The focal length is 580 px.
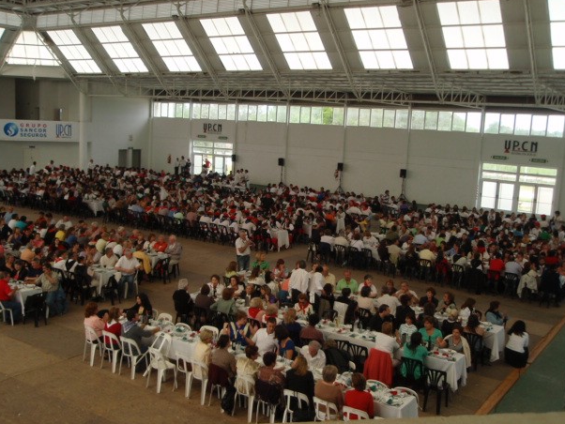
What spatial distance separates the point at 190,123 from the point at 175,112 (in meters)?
1.77

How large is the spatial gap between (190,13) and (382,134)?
11.9m

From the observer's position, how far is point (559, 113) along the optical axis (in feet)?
85.2

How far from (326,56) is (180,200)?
891 centimetres

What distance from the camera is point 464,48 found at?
2136 cm

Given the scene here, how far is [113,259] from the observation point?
44.0 ft

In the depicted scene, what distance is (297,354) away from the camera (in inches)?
334

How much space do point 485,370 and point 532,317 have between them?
4313 millimetres

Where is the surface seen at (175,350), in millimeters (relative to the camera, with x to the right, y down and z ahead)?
(-1649, 2142, 8948)

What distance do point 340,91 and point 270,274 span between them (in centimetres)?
2073

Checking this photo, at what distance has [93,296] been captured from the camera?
13.1 m

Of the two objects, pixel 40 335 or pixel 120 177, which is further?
pixel 120 177

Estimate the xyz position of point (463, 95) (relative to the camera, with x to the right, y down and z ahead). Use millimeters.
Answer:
(8637, -5586, 27862)

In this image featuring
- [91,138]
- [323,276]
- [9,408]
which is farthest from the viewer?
[91,138]

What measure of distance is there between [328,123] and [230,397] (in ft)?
88.1

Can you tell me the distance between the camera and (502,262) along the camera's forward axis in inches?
602

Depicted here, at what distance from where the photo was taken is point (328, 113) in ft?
110

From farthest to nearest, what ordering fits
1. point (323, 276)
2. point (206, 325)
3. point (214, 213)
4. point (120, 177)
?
point (120, 177), point (214, 213), point (323, 276), point (206, 325)

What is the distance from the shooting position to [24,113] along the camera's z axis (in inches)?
1496

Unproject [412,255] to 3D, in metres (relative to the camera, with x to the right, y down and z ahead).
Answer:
(3.62, 1.22, 16.19)

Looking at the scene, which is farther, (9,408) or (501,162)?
(501,162)

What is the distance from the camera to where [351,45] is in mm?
23707
